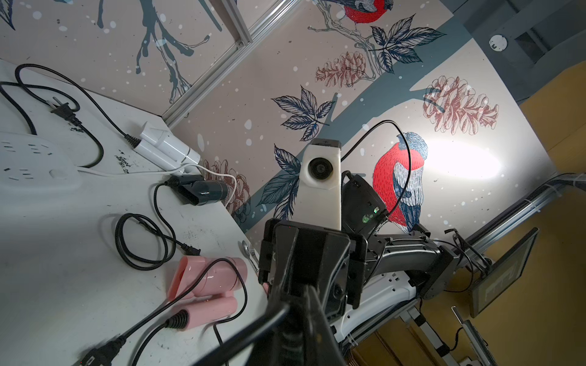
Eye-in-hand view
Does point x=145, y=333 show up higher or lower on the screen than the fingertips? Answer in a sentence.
In the frame, point x=145, y=333 appears lower than the fingertips.
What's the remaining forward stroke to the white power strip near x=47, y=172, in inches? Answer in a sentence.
For the fingertips to be even with the white power strip near x=47, y=172, the arm must advance 7.7 inches.
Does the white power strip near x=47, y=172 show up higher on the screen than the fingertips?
Yes.
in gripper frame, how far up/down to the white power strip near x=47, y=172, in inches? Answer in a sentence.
In the gripper's own frame, the vertical correction needed to align with the white power strip near x=47, y=172 is 1.3 inches down.
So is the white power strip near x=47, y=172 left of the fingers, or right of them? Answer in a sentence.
To line up with the white power strip near x=47, y=172, the gripper must shift left.
